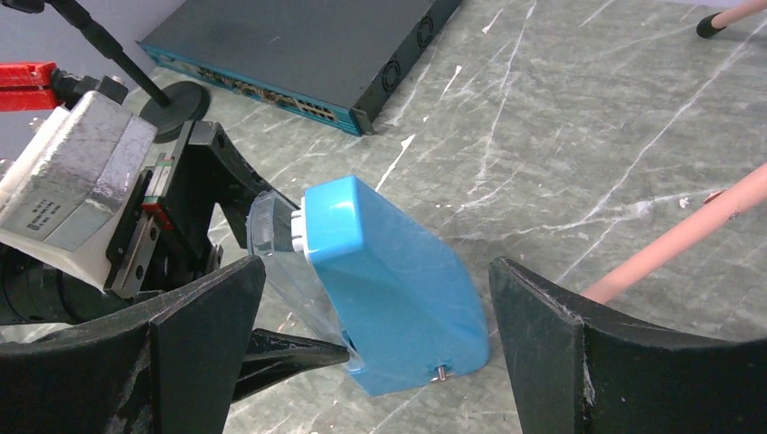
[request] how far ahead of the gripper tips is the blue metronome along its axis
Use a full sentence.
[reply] Along the tool axis, the blue metronome sits beyond the tool tip by 0.7cm.
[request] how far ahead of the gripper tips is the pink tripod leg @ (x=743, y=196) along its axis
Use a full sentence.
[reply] Along the tool axis, the pink tripod leg @ (x=743, y=196) sits beyond the tool tip by 4.8cm.
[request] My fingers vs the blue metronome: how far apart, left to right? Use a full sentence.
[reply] The left/right gap between the gripper fingers and the blue metronome measures 0.4cm to the left.
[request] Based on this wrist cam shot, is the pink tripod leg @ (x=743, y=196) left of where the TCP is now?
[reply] no
